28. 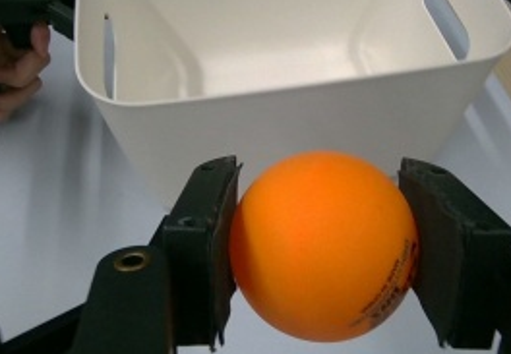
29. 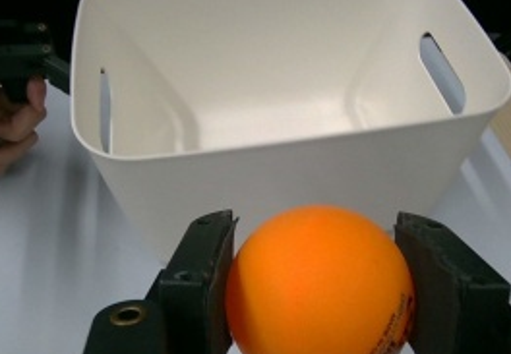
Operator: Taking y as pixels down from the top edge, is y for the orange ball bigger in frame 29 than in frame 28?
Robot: Yes.
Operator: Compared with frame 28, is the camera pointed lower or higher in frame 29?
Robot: Higher.
